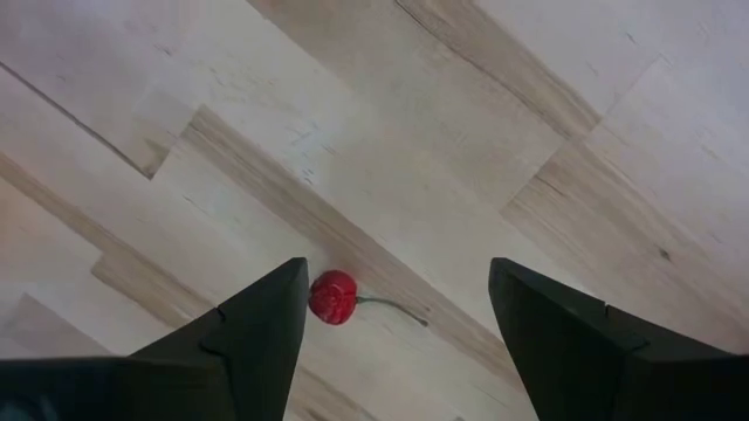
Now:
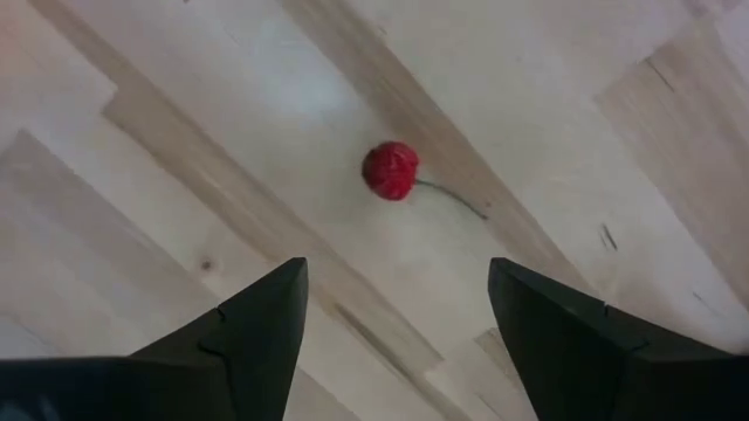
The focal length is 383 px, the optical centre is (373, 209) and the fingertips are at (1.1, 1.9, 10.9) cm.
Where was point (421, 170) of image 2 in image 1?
[362, 288]
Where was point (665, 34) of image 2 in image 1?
[546, 155]
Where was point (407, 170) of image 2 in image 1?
[345, 298]
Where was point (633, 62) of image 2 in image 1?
[525, 179]
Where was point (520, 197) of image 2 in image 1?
[452, 298]
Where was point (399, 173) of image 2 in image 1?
[339, 302]
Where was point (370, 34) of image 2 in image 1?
[299, 184]
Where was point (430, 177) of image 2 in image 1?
[370, 293]
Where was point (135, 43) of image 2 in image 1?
[114, 216]
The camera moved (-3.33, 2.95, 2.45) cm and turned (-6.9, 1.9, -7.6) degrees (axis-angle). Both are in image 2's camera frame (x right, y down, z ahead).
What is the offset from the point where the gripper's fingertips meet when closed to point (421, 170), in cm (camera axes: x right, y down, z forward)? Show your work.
In image 1: (362, 288)
Lens distortion: small
With the camera's turn undone = (362, 288) rotated by (6.9, -1.9, 7.6) degrees = (342, 238)
Parallax in x = 342 − 421 = -79 px
Pixels from centre = 342 − 373 = -31 px
Depth = (focal length × move right − pixels from centre × move ahead) ÷ parallax = (383 × (-3.33) − (-31) × 2.45) ÷ (-79) = (-1275.39 − (-75.95)) ÷ (-79) = -1199.44 ÷ (-79) = 15.2 cm
Right of the camera = (x − centre x) × depth ÷ focal length = (421 − 373) × 15.2 ÷ 383 = 1.9 cm
Down from the camera = (y − centre y) × depth ÷ focal length = (170 − 209) × 15.2 ÷ 383 = -1.5 cm
Offset = (right, down, depth) − fingertips = (1.9, -1.5, 15.2) − (1.1, 1.9, 10.9) = (0.8, -3.4, 4.3) cm
If I closed now, would that point be between the fingertips? no
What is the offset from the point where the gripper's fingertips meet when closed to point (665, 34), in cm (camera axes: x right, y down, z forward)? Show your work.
In image 1: (546, 155)
Lens distortion: small
With the camera's turn undone = (546, 155) rotated by (6.9, -1.9, 7.6) degrees = (543, 131)
Parallax in x = 543 − 665 = -122 px
Pixels from centre = 543 − 373 = 170 px
Depth = (focal length × move right − pixels from centre × move ahead) ÷ parallax = (383 × (-3.33) − 170 × 2.45) ÷ (-122) = (-1275.39 − 416.5) ÷ (-122) = -1691.89 ÷ (-122) = 13.9 cm
Right of the camera = (x − centre x) × depth ÷ focal length = (665 − 373) × 13.9 ÷ 383 = 10.6 cm
Down from the camera = (y − centre y) × depth ÷ focal length = (34 − 209) × 13.9 ÷ 383 = -6.4 cm
Offset = (right, down, depth) − fingertips = (10.6, -6.4, 13.9) − (1.1, 1.9, 10.9) = (9.5, -8.3, 3.0) cm
If I closed now, would that point be between the fingertips? no
